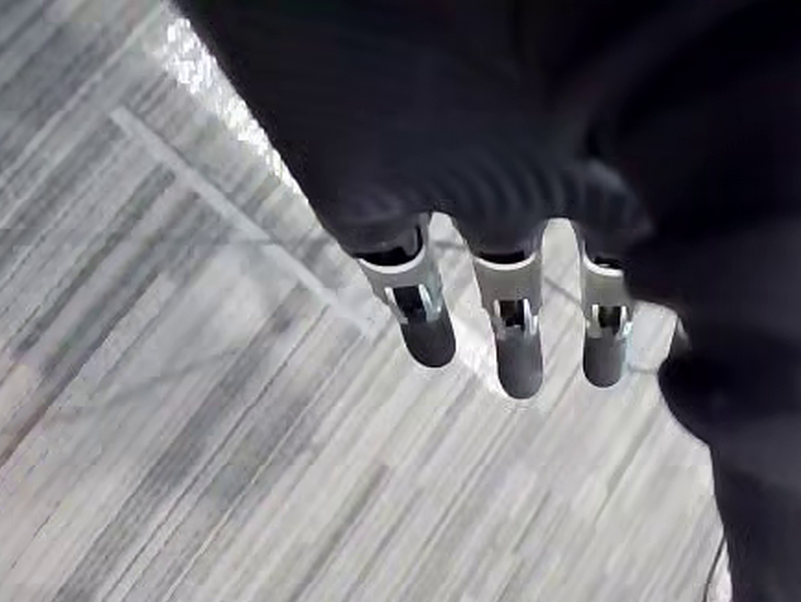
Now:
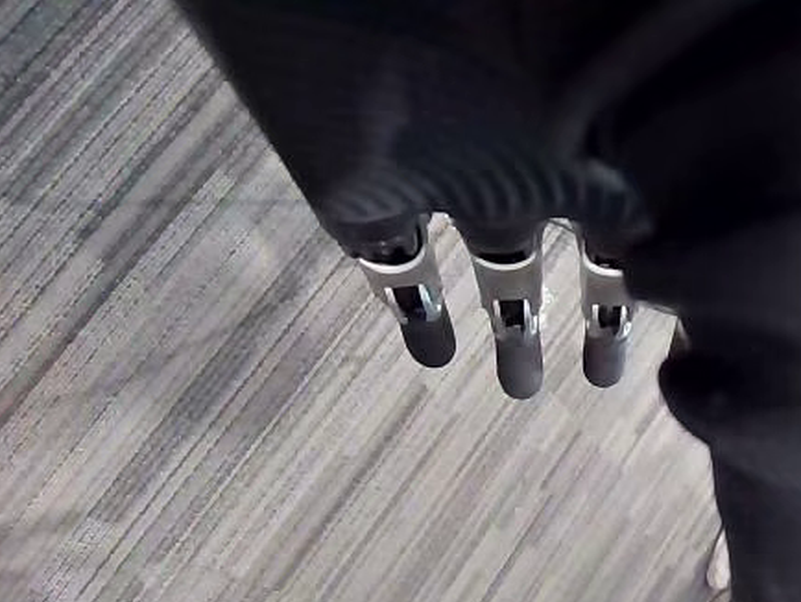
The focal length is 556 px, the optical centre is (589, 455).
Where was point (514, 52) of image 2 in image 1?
on the gripper
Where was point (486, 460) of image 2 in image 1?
[454, 532]
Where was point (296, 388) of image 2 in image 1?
[249, 479]
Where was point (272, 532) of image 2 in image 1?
out of view
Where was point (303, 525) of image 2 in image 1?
out of view
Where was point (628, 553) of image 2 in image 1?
out of view
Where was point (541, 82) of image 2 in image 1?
on the gripper
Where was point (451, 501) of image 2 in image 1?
[418, 577]
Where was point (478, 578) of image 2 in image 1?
out of view
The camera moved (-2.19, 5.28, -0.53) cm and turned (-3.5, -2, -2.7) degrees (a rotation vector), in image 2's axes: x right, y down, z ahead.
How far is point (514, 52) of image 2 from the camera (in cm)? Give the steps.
Same point in image 1: it moves with the camera, so can't triangulate
Depth by eye ~ 4.8 cm
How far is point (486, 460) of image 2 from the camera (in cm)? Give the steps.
Same point in image 1: (454, 532)
Lens distortion: small
With the camera's turn undone = (454, 532) rotated by (3.5, 2, 2.7) degrees = (473, 491)
Shift in y = 491 - 460 = 31 px
Pixels from centre = 491 - 455 = 36 px
Depth = (focal length * move down - pixels from centre * move ahead) / shift = (556 * 5.28 - 36 * (-0.53)) / 31 = (2935.68 - (-19.08)) / 31 = 2954.76 / 31 = 95.3 cm
